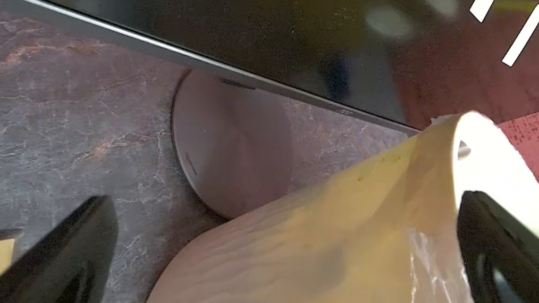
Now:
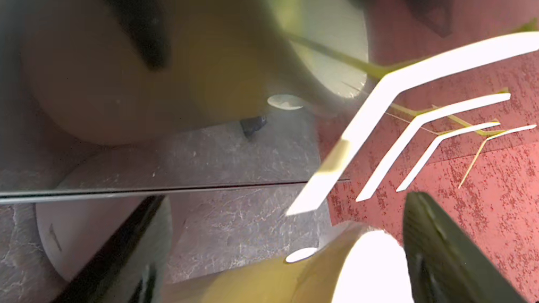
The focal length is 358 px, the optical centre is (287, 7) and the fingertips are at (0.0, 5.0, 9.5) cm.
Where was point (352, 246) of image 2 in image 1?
[457, 123]
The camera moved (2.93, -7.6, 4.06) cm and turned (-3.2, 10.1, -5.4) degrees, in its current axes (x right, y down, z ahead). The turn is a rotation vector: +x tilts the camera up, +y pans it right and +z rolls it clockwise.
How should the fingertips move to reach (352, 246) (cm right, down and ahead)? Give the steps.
Same point in image 1: (457, 123)
Lens distortion: small
With the camera's turn undone = (457, 123) rotated by (3.2, -10.1, 5.4) degrees = (373, 106)
Shift in y = 106 - 246 = -140 px
Pixels from centre = 106 - 7 = 99 px
Depth = (focal length × move down - pixels from centre × move ahead) / shift = (358 × (-7.6) - 99 × 4.06) / (-140) = (-2720.8 - 401.94) / (-140) = -3122.74 / (-140) = 22.3 cm
Right of the camera ≈ 4.1 cm
Down from the camera ≈ 14.0 cm
From the fingertips = (right, down, depth) - fingertips = (4.1, 14.0, 22.3) - (0.0, 5.0, 9.5) = (4.1, 9.0, 12.8) cm
Is that point where the fingertips would close? no
